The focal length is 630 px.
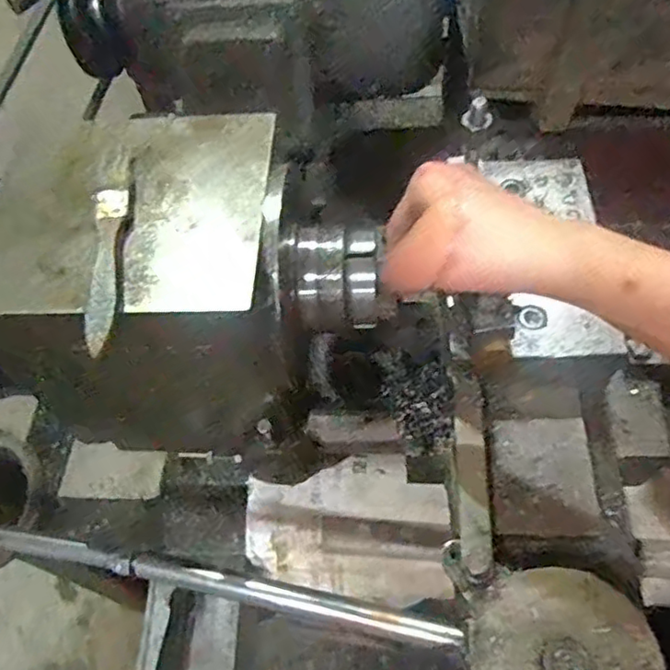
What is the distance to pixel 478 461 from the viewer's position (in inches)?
15.70

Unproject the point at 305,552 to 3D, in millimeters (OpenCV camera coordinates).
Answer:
(-26, 190, 548)

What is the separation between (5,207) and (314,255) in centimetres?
18.8

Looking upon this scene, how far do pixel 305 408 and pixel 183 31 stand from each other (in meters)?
0.344

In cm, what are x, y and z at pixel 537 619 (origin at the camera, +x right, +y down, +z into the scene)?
(11.5, 16.2, 35.7)

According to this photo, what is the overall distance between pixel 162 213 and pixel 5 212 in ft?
0.308

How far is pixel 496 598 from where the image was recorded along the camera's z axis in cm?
36.8

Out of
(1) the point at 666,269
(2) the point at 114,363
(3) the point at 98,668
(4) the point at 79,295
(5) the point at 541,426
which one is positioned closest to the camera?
(1) the point at 666,269

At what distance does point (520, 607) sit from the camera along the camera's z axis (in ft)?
1.188

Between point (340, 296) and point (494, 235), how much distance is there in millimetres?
116

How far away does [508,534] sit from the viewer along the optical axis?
39.4cm

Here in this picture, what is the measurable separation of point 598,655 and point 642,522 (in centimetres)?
20.9

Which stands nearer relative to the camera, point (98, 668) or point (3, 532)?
point (3, 532)

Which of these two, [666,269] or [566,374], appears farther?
[566,374]

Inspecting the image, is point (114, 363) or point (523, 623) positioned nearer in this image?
point (523, 623)

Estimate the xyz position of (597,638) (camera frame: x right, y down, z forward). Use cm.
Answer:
(14.5, 16.7, 34.7)

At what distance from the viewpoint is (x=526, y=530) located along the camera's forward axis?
39.3cm

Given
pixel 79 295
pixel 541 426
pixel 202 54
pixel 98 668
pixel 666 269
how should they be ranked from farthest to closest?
pixel 98 668
pixel 202 54
pixel 541 426
pixel 79 295
pixel 666 269

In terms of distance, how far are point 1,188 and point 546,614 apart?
41.4cm

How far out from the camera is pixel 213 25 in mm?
544

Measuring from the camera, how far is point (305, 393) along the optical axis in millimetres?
480

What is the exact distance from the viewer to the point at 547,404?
0.436 meters

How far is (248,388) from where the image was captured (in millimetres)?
481
